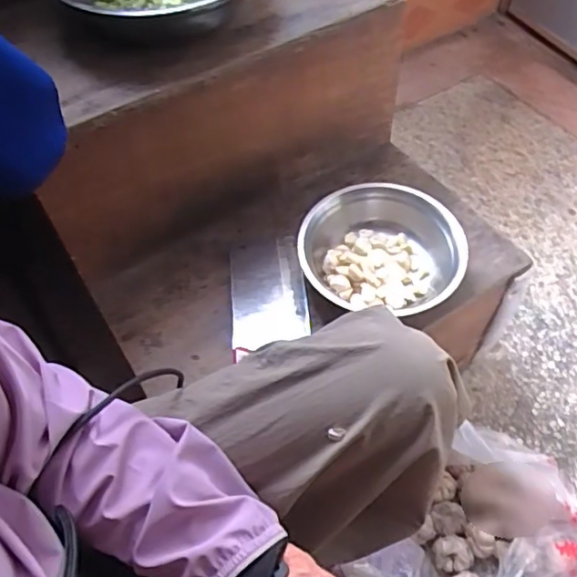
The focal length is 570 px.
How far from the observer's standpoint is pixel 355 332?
0.454 meters

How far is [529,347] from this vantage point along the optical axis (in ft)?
3.149

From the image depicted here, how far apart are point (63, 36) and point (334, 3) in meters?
0.332

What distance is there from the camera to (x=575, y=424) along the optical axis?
2.891 ft

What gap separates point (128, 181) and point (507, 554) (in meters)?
0.663

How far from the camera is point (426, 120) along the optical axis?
1289 mm

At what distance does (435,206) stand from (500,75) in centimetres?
86.5

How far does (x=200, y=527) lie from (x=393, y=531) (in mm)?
201

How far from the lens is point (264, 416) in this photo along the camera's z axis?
43.5 centimetres

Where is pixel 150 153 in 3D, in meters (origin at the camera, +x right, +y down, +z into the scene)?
(-0.160, -0.157, 0.655)

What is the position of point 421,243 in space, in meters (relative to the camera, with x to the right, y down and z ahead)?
(0.176, -0.059, 0.740)

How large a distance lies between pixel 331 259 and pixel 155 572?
429 millimetres

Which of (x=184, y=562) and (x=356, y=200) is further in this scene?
(x=356, y=200)

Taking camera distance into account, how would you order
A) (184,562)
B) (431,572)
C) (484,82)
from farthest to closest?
(484,82) > (431,572) > (184,562)

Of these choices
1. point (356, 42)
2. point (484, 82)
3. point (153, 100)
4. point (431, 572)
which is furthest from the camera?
point (484, 82)

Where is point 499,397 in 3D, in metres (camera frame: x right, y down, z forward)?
(0.340, 0.175, 0.915)

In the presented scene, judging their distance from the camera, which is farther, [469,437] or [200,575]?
[469,437]

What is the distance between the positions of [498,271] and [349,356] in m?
0.381

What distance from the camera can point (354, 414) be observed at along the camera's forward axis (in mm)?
424

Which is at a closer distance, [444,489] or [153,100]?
[153,100]

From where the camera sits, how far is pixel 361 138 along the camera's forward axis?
0.821m

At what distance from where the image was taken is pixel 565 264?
1.054m

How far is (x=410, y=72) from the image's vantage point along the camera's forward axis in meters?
1.387
